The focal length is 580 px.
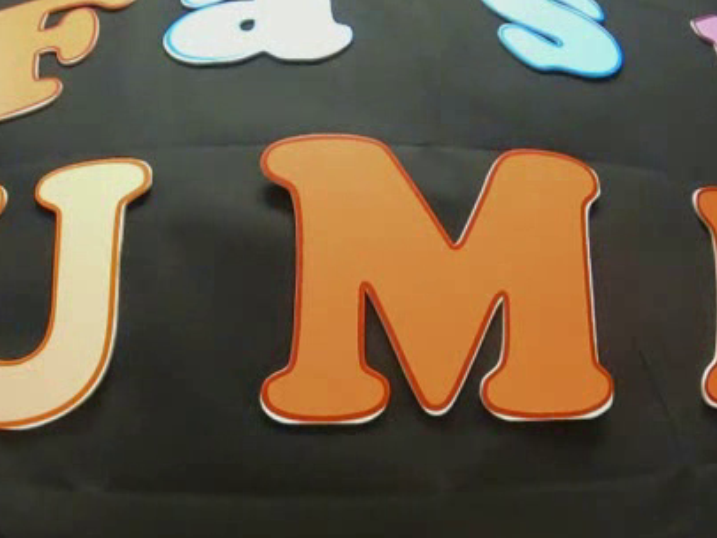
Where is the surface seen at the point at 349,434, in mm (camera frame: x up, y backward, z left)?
(-173, -507, 5)

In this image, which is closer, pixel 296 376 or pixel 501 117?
pixel 296 376

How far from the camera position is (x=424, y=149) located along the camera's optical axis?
61.6 centimetres

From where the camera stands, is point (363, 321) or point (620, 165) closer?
point (363, 321)

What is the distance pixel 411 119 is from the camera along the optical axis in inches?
24.82

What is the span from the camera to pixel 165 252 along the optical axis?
1.780ft

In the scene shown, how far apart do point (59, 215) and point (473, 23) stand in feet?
1.962

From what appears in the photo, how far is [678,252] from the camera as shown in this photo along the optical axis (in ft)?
2.048

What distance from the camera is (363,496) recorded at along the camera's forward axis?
498 millimetres

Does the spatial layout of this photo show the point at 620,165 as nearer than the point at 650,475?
No

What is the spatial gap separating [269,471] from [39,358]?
268 millimetres

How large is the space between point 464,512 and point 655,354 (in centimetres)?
29.4

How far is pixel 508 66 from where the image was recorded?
0.683m

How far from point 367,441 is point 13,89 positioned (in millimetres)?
671

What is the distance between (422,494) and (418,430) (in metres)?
0.072

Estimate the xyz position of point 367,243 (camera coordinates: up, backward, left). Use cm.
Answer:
(2.8, -55.0, -0.9)

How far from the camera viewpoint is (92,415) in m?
0.485

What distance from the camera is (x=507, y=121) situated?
649 millimetres

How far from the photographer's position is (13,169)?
577mm

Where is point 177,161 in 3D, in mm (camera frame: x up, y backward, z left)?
(136, -582, 186)

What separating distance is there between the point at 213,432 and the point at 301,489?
0.344ft
